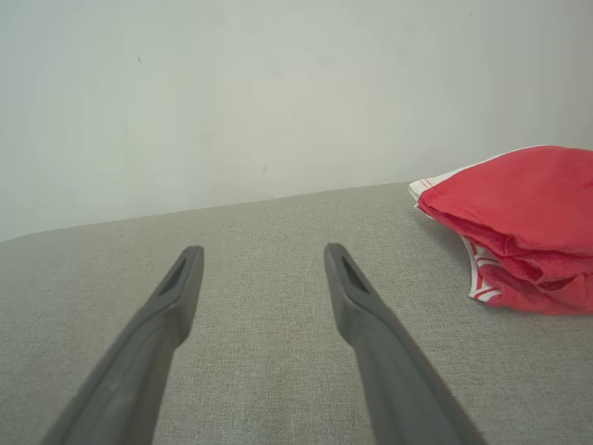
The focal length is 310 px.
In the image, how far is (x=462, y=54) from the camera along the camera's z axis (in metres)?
0.540

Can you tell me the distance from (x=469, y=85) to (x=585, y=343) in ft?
1.631

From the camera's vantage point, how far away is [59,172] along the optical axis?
0.668 meters

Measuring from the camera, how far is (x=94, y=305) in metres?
0.292

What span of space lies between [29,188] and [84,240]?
42.4cm

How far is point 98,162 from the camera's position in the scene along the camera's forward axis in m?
0.653

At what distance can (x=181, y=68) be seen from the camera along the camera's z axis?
0.567m

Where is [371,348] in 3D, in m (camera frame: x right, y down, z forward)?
(0.018, 0.030, 0.070)

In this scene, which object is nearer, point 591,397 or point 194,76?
point 591,397

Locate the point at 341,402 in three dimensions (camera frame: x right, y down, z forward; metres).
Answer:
(0.029, 0.115, 0.185)

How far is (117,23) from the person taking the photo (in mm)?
536

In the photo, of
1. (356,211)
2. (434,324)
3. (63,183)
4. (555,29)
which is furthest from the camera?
(63,183)

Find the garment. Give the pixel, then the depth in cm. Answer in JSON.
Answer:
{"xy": [551, 229], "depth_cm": 21.0}

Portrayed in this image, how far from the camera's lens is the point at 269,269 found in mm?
304

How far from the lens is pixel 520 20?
1.687ft

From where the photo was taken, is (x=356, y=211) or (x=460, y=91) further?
(x=460, y=91)

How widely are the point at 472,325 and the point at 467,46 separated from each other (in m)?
0.509

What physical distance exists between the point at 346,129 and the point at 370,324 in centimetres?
57.0
